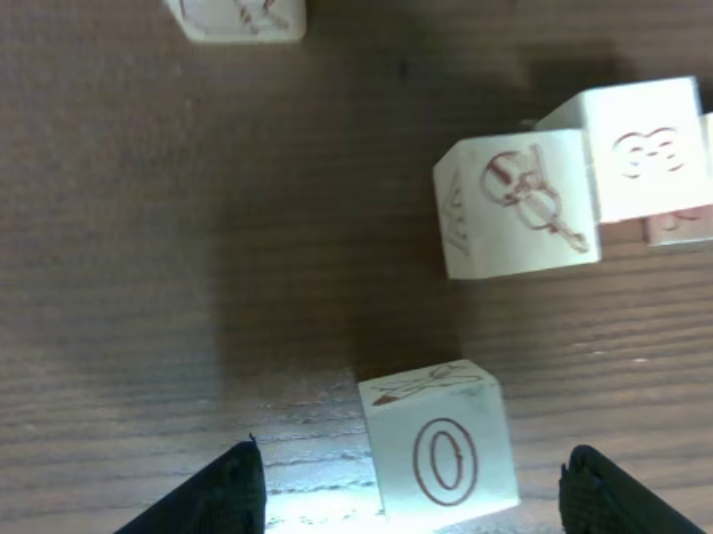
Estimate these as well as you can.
Exercise: find the lateral displacement from the fingertips to the block located at (434,406).
Right 0.5 centimeters.
What's the along-axis gap between the gripper tips and the block located at (434,406)?
1.9 centimeters.
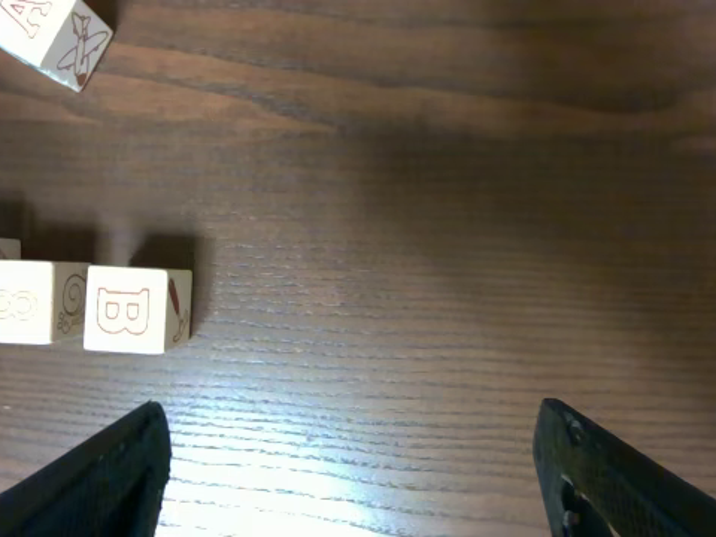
Exercise: find the lateral displacement from the fingertips to the airplane block located at (27,291).
Left 11.5 centimeters.
What's the along-axis gap between the gripper tips and the airplane block located at (27,291)?
8.2 centimeters.
